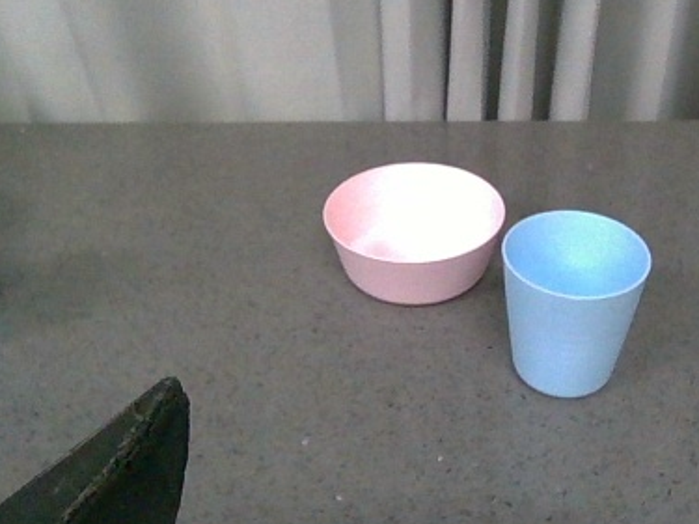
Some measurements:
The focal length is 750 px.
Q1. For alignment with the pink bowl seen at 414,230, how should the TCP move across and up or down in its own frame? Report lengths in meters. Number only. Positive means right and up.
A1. -0.02, -0.20

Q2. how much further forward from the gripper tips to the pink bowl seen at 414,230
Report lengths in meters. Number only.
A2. 0.40

